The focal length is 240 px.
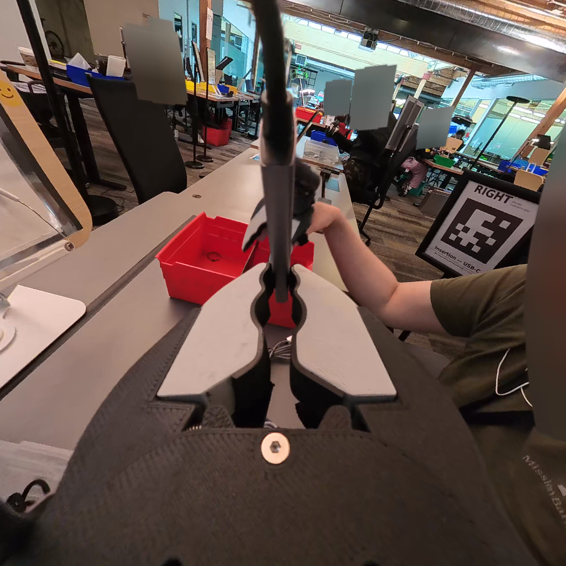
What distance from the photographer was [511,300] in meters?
0.36

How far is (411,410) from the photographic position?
6.0 cm

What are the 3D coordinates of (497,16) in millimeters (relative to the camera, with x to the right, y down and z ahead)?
(3415, -4241, 3781)

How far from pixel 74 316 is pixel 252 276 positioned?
44.2 centimetres

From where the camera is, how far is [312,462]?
48 millimetres

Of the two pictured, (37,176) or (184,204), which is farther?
(184,204)

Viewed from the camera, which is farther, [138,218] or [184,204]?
[184,204]

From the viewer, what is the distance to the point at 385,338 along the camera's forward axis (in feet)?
0.26

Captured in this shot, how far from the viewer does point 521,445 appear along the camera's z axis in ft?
0.96

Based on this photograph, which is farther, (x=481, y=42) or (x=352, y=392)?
(x=481, y=42)

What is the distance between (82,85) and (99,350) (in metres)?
2.40

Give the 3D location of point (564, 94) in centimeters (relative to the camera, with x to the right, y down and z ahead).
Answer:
(525.5, -351.4, 442.6)

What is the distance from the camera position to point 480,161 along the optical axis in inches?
191.59

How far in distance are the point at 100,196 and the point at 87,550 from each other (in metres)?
2.49

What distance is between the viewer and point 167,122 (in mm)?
1089

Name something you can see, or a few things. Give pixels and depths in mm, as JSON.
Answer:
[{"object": "red bin", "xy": [196, 275], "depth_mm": 423}, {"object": "framed marker sign", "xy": [480, 226], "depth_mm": 721}, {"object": "slim grey hub", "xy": [277, 214], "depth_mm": 82}]

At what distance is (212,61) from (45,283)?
367.9 cm

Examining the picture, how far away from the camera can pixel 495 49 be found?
426.7 centimetres
